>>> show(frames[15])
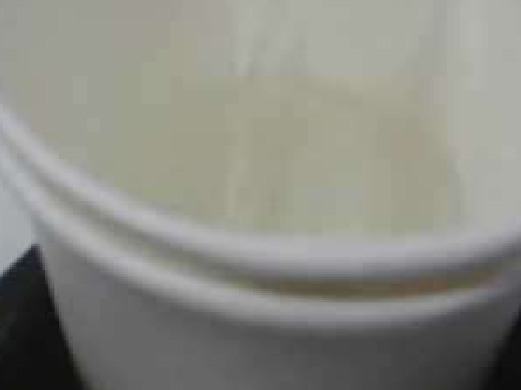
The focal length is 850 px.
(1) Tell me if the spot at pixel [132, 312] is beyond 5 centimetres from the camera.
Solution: yes
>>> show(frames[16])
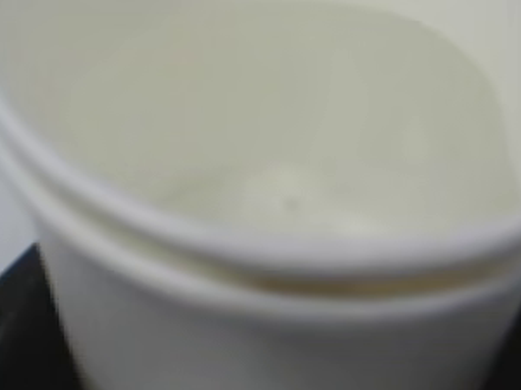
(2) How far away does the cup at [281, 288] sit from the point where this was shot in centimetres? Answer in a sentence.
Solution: It's roughly 7.0 centimetres from the lens.
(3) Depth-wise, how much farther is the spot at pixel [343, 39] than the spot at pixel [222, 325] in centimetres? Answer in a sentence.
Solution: I'd say 5.0 centimetres.
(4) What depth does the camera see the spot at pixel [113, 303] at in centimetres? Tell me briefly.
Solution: Roughly 8.3 centimetres.
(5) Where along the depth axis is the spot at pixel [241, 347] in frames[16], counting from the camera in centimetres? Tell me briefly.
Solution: Around 7.7 centimetres.
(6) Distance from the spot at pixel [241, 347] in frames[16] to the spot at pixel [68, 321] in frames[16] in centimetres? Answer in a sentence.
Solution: That's roughly 3.4 centimetres.
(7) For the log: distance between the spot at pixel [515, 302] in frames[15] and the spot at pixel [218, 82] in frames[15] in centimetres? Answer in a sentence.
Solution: It's about 5.7 centimetres.
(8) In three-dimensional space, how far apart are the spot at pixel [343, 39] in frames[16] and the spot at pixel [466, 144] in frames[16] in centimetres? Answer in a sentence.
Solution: It's about 2.4 centimetres.
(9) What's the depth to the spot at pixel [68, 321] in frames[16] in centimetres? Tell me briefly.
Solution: About 10.4 centimetres from the camera.
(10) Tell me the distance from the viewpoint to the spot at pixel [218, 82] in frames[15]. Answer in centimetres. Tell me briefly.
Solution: Approximately 13.2 centimetres.
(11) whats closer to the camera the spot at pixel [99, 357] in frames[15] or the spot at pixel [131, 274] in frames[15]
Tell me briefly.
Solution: The spot at pixel [131, 274] in frames[15].
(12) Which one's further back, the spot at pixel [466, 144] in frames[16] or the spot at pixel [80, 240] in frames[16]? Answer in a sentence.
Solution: The more distant is the spot at pixel [466, 144] in frames[16].
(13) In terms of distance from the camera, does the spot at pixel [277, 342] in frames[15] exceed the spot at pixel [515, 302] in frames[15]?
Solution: no
